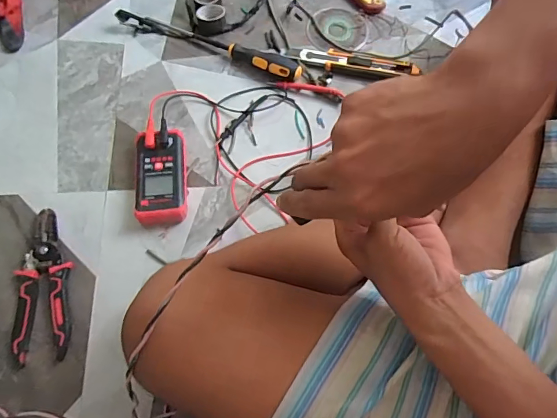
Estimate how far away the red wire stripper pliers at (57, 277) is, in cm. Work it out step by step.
Edges: (50, 209), (20, 368)
True size across the line of sight ≈ 18.5 cm
Size in the image = √((50 − 20)² + (368 − 209)²) = 162 px
Focal length ≈ 420 px
Distance = focal length × true size ÷ size in the image = 420 × 18.5 ÷ 162 = 48.0 cm
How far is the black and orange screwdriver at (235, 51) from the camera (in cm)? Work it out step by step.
Edges: (114, 13), (301, 74)
True size across the line of sight ≈ 28.7 cm
Size in the image = √((301 − 114)² + (74 − 13)²) = 197 px
Distance = focal length × true size ÷ size in the image = 420 × 28.7 ÷ 197 = 61.2 cm
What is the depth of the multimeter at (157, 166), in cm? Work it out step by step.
Edges: (162, 120), (162, 225)
True size across the line of sight ≈ 13.3 cm
Size in the image = 225 − 120 = 105 px
Distance = focal length × true size ÷ size in the image = 420 × 13.3 ÷ 105 = 53.2 cm
